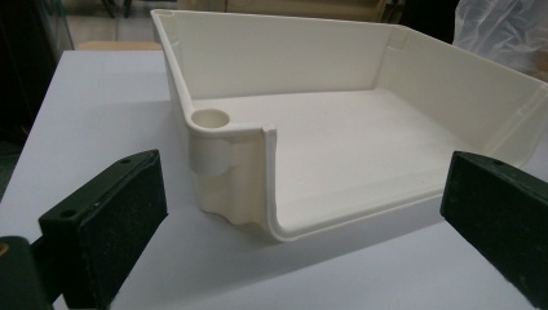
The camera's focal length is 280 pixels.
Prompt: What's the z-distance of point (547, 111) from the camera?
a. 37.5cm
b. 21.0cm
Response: b.

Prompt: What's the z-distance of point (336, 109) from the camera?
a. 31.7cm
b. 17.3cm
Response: a.

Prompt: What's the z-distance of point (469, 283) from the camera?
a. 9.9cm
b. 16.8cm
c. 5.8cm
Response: b.

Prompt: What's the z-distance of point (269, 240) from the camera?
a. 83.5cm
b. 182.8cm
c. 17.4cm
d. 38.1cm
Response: c.

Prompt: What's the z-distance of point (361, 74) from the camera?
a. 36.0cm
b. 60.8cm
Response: a.

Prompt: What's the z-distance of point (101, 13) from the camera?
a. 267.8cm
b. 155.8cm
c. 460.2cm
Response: a.

